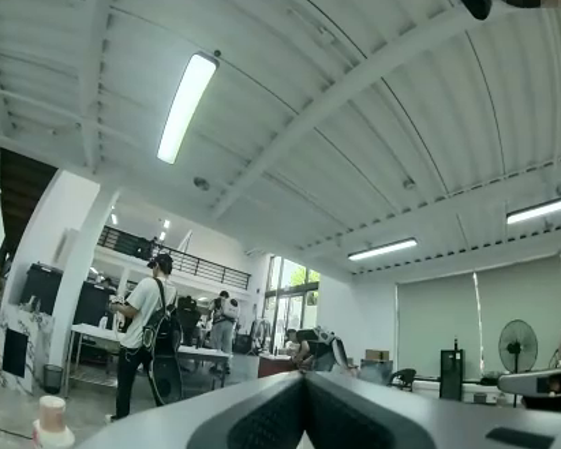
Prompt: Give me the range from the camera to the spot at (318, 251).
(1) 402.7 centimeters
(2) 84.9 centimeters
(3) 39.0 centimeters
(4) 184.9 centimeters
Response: 1

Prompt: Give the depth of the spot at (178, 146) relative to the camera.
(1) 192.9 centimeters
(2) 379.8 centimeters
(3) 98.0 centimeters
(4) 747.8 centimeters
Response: 1

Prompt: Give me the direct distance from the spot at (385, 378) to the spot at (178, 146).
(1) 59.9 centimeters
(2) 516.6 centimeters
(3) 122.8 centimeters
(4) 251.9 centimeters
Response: 2

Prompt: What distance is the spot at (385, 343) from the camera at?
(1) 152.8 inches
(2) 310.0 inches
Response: 1

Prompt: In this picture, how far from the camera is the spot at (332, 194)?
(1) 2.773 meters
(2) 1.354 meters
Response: 1

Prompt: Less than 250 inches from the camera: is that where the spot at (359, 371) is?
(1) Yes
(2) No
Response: 1

